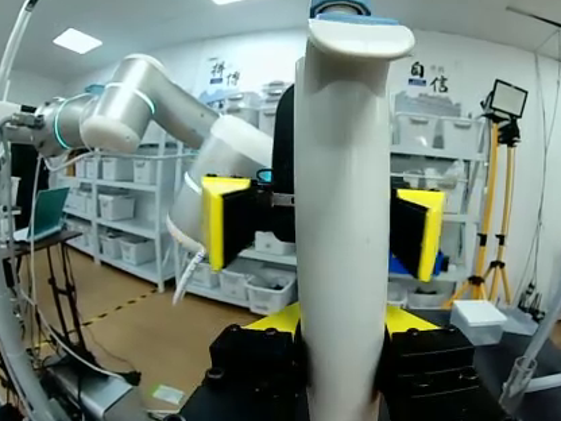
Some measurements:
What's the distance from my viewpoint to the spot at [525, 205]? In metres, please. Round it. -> About 1.80 m from the camera.
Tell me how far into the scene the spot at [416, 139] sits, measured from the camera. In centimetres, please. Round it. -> Depth: 169 cm.
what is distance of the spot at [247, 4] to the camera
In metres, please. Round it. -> That's 2.10 m.
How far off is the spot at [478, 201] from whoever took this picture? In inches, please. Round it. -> Close to 73 in.
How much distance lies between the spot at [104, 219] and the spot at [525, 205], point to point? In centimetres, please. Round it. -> That's roughly 418 cm.
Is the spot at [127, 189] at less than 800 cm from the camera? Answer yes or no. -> yes
